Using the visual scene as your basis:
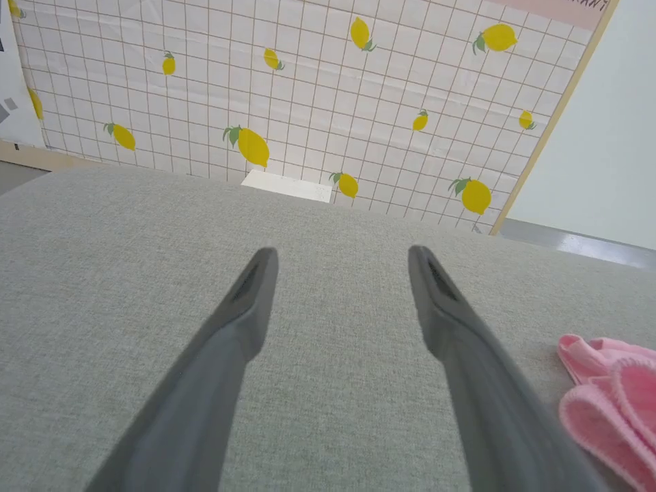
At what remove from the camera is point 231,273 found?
0.24 meters

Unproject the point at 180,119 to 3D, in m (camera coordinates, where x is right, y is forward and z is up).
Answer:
(-0.364, 0.806, 0.311)

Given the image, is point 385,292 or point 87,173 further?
point 87,173

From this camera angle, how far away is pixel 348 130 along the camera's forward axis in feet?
2.59

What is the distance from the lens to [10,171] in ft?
2.94

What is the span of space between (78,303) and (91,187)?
165mm

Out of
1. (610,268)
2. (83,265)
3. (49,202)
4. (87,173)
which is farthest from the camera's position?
(610,268)

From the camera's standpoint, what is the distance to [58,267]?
219 mm

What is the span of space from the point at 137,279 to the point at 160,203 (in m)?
0.10

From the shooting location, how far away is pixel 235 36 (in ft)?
2.27

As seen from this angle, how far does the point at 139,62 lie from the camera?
73.3 centimetres

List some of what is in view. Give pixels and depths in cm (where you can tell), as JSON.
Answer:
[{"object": "white block", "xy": [288, 185]}, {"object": "lemon-patterned wall", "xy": [303, 89], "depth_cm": 74.3}]

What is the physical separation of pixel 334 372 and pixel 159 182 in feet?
0.88

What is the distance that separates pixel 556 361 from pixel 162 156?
92.9cm

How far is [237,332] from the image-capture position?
0.08 metres

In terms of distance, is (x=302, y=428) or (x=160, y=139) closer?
(x=302, y=428)

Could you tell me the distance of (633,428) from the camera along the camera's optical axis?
16.2 centimetres

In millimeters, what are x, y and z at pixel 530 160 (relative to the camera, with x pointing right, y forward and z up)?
(492, 796, 208)
